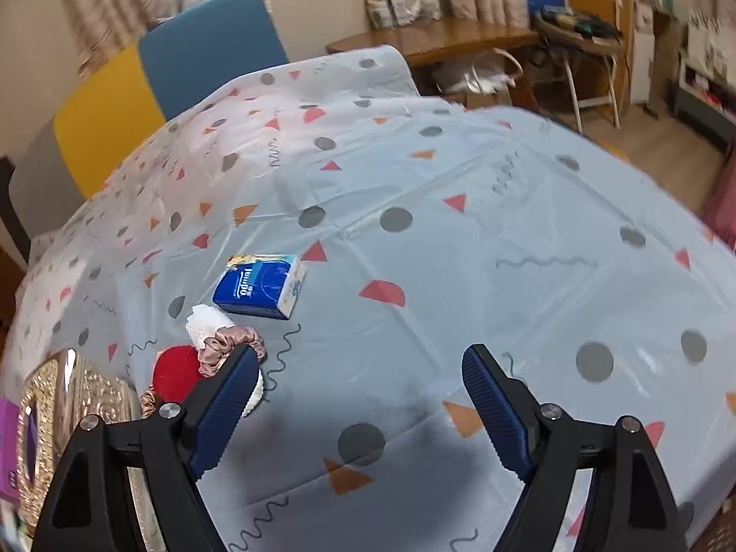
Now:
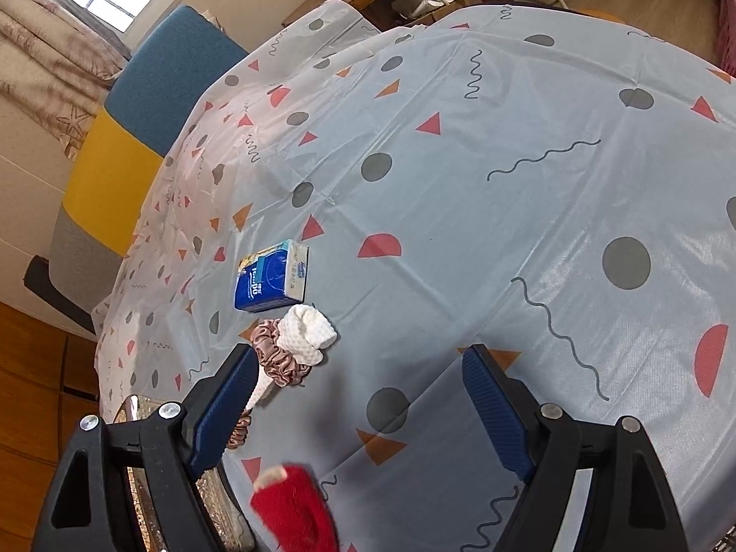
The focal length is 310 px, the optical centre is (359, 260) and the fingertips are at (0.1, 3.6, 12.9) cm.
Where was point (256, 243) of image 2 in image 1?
[251, 245]
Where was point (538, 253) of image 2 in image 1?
[527, 337]
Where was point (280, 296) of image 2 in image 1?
[271, 306]
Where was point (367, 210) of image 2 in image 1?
[378, 256]
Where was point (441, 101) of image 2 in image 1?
[470, 184]
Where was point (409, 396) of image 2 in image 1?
[386, 435]
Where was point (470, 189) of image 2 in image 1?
[480, 269]
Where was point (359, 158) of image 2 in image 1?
[381, 205]
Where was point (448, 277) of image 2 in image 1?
[445, 338]
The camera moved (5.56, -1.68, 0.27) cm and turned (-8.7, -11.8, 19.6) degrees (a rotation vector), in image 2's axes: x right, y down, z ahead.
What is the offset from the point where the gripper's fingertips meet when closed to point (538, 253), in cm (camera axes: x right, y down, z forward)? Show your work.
Same point in image 1: (527, 337)
Lens distortion: too large to triangulate
Estimated depth ≈ 16.3 cm
Right of the camera ≈ 10.6 cm
Down from the camera ≈ -0.5 cm
From the fingertips = (right, down, depth) - fingertips = (10.6, -0.5, 16.3) - (0.1, 3.6, 12.9) = (10.5, -4.1, 3.4) cm
Between the fingers? no
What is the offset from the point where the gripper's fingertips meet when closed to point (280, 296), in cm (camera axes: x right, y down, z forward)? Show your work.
Same point in image 1: (271, 306)
Lens distortion: small
Without the rotation = (271, 306) rotated by (8.7, 11.8, -19.6) degrees = (348, 274)
Disparity in x = 348 - 280 = 68 px
Pixels from centre = 348 - 359 = -11 px
Depth = (focal length · move right - pixels from centre · move ahead) / disparity = (310 · 5.56 - (-11) · 0.27) / 68 = (1723.6 - (-2.97)) / 68 = 1726.57 / 68 = 25.4 cm
Right of the camera ≈ -6.6 cm
Down from the camera ≈ 3.0 cm
From the fingertips = (right, down, depth) - fingertips = (-6.6, 3.0, 25.4) - (0.1, 3.6, 12.9) = (-6.7, -0.6, 12.5) cm
Between the fingers? no
